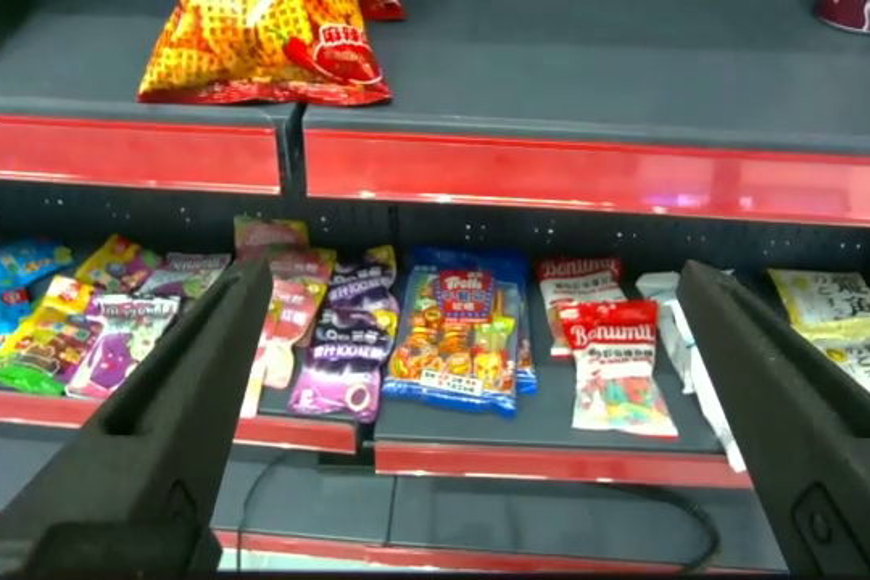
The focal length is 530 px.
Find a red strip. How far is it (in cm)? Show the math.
Position in the image: (682, 469)
Opposite edges: (375, 457), (736, 472)
Apparent size = sqrt((736 - 375)^2 + (472 - 457)^2) = 361 px
Actual size: about 37.5 cm
Distance = focal length * actual size / apparent size = 530 * 37.5 / 361 = 55.1 cm
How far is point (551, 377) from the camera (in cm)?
59.1
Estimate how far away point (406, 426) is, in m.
0.56
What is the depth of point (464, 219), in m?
0.66
